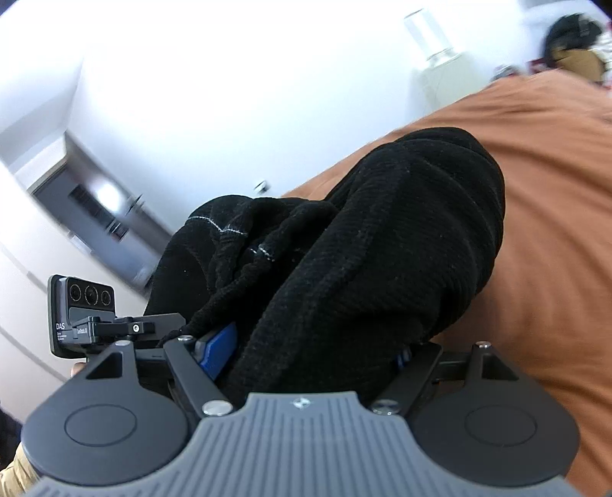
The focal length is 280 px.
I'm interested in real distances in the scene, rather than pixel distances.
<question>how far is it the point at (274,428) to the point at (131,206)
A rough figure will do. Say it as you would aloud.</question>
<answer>Two hundred seventy-two centimetres</answer>
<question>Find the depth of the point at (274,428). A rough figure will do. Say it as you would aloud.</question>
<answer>Five centimetres</answer>
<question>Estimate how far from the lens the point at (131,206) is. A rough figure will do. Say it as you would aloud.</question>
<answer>Two hundred twenty-five centimetres</answer>
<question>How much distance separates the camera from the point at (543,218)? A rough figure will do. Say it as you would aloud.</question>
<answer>Thirty-five centimetres</answer>
